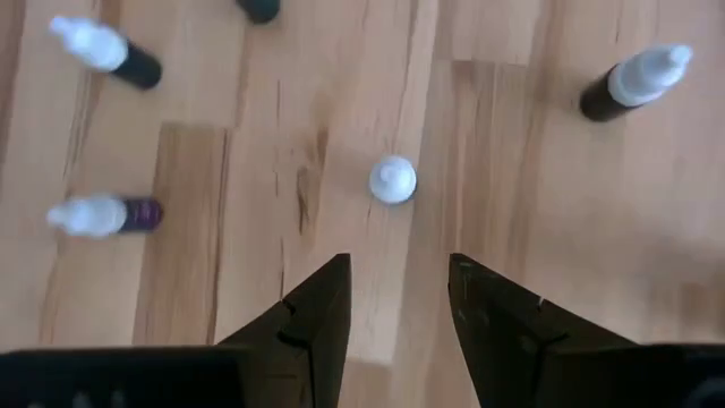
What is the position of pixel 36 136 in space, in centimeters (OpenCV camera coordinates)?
(-17.4, -3.7, 19.3)

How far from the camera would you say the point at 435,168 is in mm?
168

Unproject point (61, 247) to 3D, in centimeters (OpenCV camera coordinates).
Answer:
(-15.8, 2.2, 18.9)

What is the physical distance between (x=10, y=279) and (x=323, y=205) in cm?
17.2

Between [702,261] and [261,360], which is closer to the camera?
[261,360]

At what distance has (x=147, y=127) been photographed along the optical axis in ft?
0.610

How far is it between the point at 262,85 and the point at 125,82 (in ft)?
0.214

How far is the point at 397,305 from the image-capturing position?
16.7 centimetres

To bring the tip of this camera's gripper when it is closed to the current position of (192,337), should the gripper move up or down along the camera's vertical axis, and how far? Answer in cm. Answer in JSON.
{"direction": "down", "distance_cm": 4.6}

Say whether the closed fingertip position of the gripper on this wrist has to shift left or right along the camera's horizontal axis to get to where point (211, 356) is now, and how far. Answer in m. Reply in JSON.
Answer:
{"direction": "left", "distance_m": 0.025}

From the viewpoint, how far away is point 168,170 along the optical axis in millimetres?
184

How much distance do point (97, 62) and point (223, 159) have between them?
0.211ft

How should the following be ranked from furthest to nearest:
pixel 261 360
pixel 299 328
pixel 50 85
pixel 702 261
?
pixel 50 85 → pixel 702 261 → pixel 299 328 → pixel 261 360

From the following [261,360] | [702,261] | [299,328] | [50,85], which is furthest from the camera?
[50,85]

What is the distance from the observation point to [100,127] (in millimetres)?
189

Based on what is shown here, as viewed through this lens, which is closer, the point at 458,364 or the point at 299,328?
the point at 299,328

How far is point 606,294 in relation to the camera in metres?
0.157

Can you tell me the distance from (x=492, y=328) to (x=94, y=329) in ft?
0.659

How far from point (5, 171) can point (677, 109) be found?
1.083 feet

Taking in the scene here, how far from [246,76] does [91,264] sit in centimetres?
12.5

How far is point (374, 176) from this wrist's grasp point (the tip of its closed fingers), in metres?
0.042

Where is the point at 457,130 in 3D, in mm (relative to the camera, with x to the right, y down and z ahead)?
(42, -34, 168)

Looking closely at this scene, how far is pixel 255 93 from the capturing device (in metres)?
0.180

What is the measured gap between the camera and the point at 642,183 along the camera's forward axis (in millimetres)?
157

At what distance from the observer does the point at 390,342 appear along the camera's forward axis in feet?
0.548

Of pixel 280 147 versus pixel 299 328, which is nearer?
pixel 299 328

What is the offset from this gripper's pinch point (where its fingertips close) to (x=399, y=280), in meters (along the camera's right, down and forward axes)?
(0.005, 0.016, 0.059)
